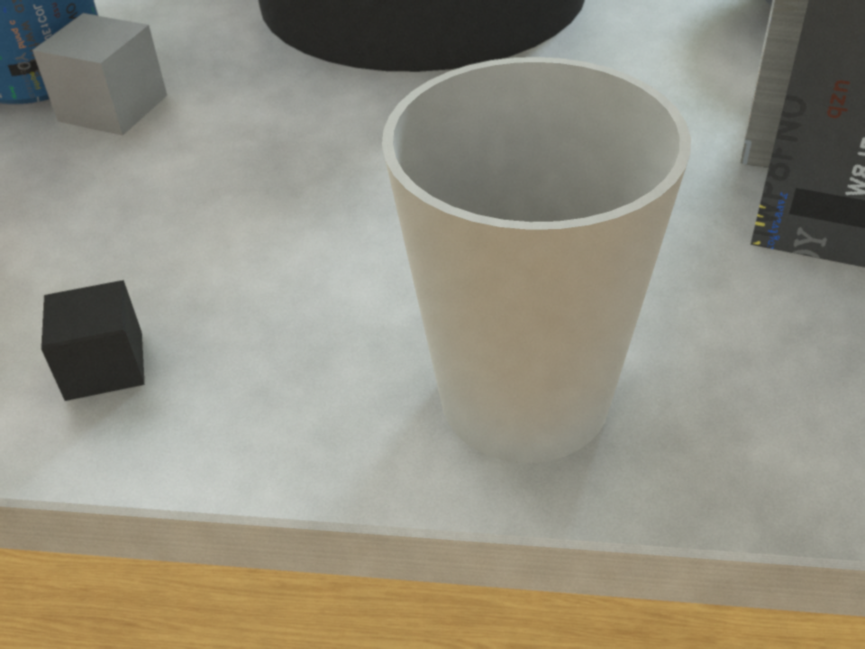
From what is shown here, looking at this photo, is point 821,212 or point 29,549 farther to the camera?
point 821,212

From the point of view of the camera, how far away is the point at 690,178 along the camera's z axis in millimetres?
436

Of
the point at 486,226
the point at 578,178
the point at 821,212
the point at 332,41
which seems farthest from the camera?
the point at 332,41

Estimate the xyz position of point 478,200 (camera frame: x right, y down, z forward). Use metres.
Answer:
(0.015, -0.041, 0.325)

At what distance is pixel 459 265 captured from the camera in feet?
0.855

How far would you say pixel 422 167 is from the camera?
0.984 feet

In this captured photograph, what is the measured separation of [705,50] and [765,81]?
0.113 metres

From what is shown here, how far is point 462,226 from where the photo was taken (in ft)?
0.814

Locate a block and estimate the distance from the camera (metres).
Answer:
(101, 73), 0.457 metres

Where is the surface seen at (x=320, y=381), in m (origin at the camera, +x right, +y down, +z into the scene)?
(-0.041, 0.021, 0.357)

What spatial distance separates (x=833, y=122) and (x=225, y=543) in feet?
0.853

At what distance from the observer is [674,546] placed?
0.987ft

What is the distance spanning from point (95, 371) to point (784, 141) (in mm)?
266

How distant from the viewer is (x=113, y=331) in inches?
13.32

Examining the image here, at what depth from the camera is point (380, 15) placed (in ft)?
1.614

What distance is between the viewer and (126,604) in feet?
4.311

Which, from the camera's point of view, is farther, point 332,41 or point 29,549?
point 332,41

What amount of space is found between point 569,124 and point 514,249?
0.259 ft
